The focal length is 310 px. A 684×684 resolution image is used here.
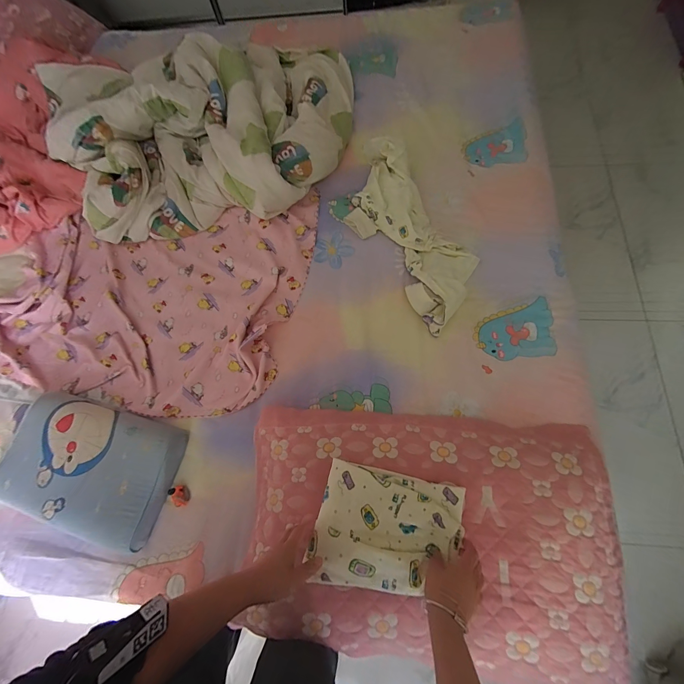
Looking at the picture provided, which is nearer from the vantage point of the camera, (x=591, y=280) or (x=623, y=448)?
(x=623, y=448)

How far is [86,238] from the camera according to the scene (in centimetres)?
100.7

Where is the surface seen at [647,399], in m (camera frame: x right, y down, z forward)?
(1.160, 0.217, 1.175)

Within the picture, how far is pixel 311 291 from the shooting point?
870 millimetres

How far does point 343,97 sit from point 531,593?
4.561ft

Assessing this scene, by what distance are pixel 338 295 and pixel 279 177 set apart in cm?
35.2

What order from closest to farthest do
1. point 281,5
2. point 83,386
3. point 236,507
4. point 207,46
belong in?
point 236,507 → point 83,386 → point 207,46 → point 281,5

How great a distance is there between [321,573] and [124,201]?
3.372ft

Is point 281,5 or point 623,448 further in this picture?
point 281,5

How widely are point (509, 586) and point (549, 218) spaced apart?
85.9 centimetres

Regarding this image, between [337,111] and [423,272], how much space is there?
662 mm

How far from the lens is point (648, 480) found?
3.746 ft

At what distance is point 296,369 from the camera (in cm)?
80.3

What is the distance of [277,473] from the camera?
66.8cm

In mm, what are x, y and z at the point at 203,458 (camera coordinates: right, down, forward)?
(-340, 286, 759)

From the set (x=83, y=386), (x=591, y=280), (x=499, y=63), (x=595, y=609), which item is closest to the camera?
(x=595, y=609)

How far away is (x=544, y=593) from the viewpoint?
21.15 inches

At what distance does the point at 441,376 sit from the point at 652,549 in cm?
111.2

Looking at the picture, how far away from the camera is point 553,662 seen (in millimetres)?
519

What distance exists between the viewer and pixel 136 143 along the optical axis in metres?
0.952

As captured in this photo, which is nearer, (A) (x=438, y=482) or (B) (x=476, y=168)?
(A) (x=438, y=482)

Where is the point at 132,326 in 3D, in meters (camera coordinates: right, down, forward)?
(-0.596, -0.045, 0.880)

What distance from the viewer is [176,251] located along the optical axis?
0.947m
